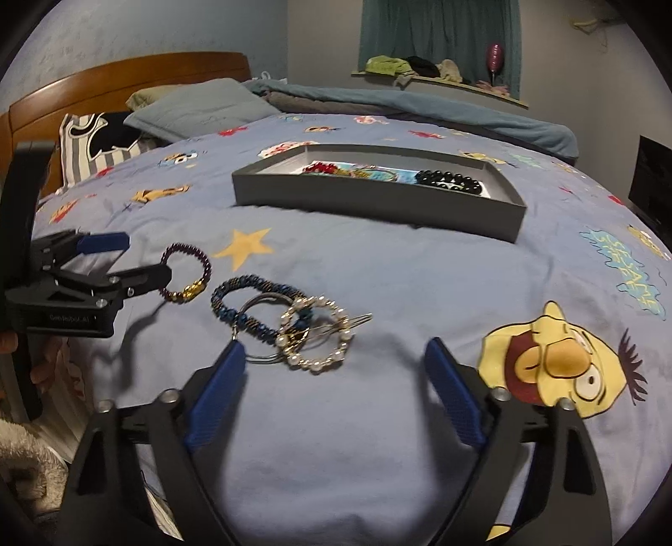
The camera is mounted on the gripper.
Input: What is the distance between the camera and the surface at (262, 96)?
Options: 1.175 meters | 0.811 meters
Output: 1.175 meters
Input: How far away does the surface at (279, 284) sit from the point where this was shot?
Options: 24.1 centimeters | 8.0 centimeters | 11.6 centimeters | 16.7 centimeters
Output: 16.7 centimeters
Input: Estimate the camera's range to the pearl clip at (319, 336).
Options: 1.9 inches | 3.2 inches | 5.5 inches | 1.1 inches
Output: 5.5 inches
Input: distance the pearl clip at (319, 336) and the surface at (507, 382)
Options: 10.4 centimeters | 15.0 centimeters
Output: 10.4 centimeters
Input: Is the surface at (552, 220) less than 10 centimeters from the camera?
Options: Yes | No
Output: No
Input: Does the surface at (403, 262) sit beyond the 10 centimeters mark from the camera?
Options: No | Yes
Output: Yes
